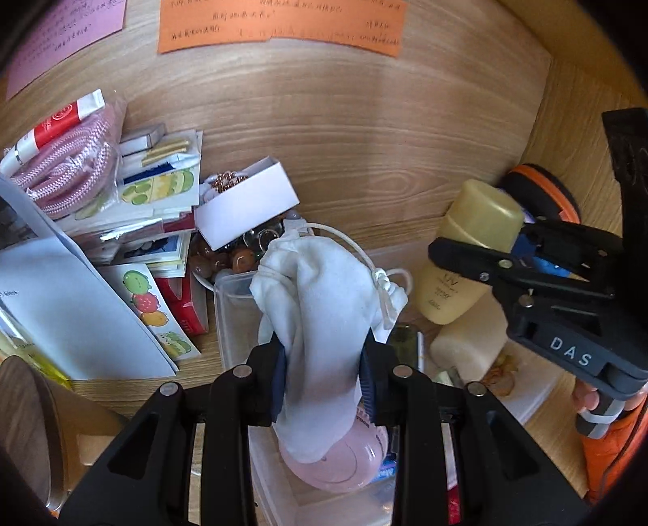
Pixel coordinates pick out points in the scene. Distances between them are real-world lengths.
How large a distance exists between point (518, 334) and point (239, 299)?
0.161 metres

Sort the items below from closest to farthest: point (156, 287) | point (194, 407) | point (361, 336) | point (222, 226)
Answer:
point (194, 407)
point (361, 336)
point (156, 287)
point (222, 226)

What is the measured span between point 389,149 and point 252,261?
0.188m

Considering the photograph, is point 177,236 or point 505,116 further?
point 505,116

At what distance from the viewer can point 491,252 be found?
0.342 ft

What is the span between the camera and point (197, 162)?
0.414ft

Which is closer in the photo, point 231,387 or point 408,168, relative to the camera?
point 231,387

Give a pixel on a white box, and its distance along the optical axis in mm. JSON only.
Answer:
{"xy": [247, 202], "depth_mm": 158}

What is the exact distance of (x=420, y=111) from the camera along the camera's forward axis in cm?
22.1

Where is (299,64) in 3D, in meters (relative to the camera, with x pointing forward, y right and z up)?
(0.155, -0.020, 0.162)

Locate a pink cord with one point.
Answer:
(69, 162)

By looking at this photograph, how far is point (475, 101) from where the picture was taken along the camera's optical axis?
22.4 cm

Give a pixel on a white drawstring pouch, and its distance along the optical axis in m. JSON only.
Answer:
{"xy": [324, 291], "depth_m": 0.093}

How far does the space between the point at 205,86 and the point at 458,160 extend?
316 millimetres

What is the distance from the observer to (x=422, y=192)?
30.9 centimetres

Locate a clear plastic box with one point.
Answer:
[235, 308]

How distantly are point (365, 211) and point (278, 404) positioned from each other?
0.851ft

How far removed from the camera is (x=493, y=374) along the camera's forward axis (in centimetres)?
17.2

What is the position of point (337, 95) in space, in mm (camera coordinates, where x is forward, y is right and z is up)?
(187, 12, 149)

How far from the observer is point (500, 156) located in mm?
306

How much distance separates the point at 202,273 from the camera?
0.171 metres
